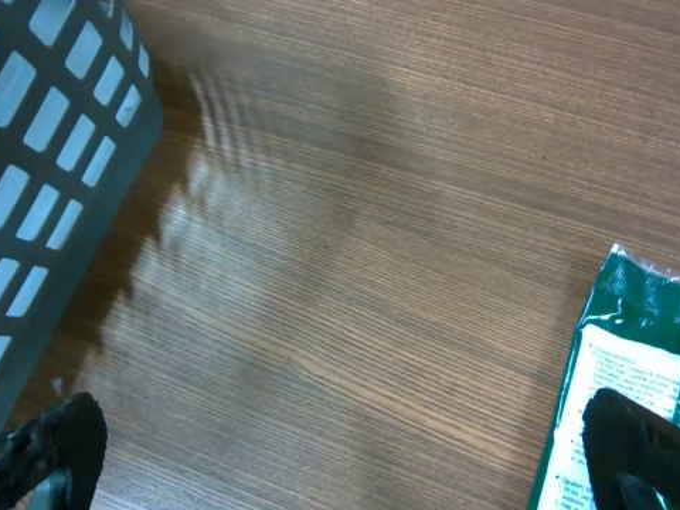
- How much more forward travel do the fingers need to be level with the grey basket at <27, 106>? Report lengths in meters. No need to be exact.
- about 0.12 meters
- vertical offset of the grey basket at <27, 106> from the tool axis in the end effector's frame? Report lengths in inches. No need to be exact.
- up 2 inches
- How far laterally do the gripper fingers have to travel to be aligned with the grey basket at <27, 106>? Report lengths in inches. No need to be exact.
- left 5 inches
